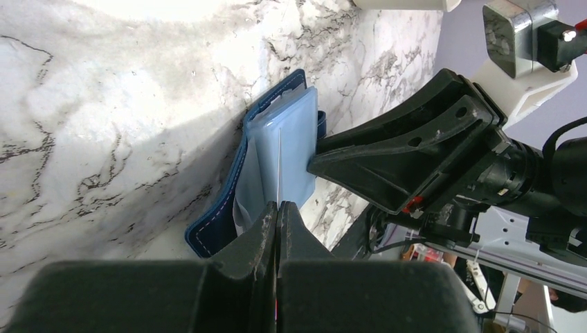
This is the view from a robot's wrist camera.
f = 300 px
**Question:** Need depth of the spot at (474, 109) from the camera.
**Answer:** approximately 18.2 centimeters

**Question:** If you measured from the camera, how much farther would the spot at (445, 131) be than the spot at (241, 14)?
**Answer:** approximately 2.9 centimeters

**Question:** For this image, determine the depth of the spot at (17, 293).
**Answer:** approximately 10.6 centimeters

